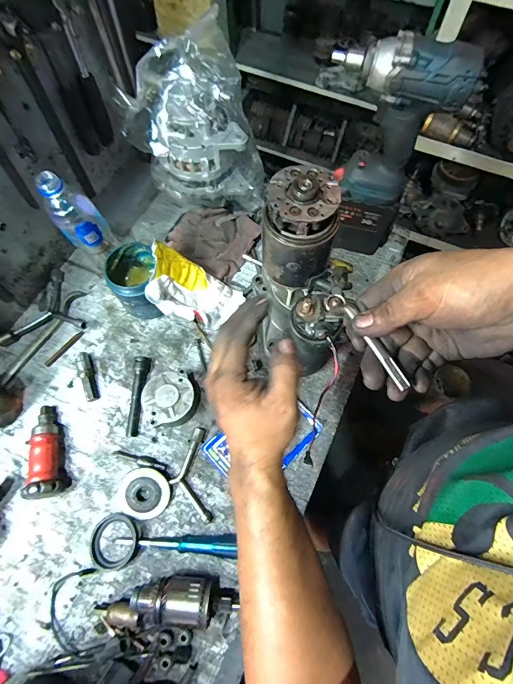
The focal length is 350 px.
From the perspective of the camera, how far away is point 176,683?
43.5 cm

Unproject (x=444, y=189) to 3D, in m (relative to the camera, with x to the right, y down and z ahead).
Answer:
(0.670, -0.544, 1.245)

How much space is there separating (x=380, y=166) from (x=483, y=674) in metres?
0.572

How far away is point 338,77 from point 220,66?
2.899 feet

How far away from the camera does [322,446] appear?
1.812 ft

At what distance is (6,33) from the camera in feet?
1.358

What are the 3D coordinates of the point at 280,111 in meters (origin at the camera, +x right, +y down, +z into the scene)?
(0.098, -0.930, 1.435)

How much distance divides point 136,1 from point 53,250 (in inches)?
45.85

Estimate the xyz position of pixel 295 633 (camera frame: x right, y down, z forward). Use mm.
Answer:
(33, 248, 295)

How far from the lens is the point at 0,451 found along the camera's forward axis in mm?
554

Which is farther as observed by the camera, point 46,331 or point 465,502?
point 46,331

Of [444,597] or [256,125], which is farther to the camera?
[256,125]

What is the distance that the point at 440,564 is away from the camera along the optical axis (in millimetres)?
256

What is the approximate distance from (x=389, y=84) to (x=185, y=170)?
1.156 feet

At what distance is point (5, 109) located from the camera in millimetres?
480

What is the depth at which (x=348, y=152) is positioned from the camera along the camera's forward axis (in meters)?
1.399

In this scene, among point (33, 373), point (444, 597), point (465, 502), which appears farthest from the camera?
point (33, 373)

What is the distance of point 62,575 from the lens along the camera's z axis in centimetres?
48.5

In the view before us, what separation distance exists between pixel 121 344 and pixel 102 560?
32.6 cm

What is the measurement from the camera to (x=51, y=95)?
0.512m

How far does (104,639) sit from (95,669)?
0.098ft

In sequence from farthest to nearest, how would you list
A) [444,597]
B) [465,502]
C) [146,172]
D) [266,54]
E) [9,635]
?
[266,54] → [146,172] → [9,635] → [465,502] → [444,597]

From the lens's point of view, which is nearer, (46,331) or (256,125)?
(46,331)
